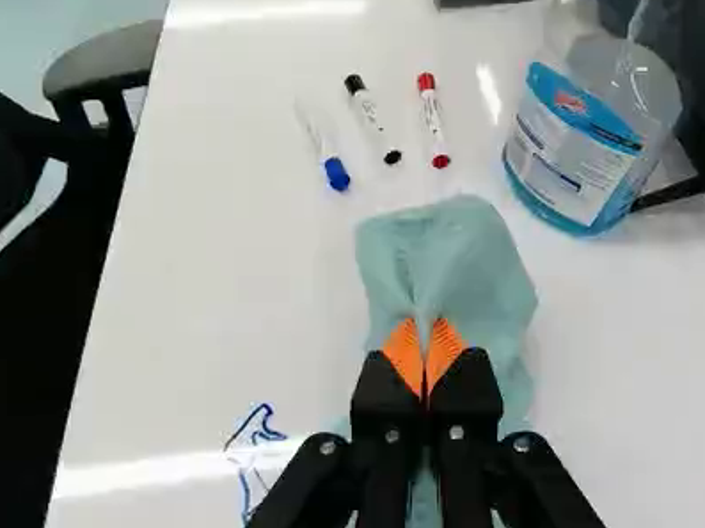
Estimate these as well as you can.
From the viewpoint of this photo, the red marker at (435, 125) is 382 millimetres away.
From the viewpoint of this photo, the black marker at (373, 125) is 393 millimetres away.
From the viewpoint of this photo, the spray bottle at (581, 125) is 248 millimetres away.
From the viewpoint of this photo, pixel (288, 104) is 439 millimetres away.
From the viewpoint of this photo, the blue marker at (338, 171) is 366 millimetres away.
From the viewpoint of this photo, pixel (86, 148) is 664 millimetres away.
